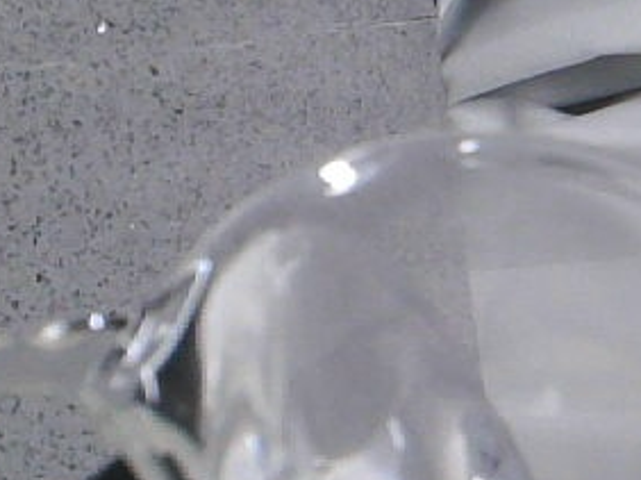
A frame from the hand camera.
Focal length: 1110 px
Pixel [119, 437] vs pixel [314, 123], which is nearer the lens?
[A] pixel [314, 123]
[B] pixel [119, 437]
B
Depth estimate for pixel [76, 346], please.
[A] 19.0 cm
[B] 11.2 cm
B
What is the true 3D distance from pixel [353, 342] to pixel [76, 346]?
3.1 cm
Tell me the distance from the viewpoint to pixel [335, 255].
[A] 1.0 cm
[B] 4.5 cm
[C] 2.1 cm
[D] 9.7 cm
D
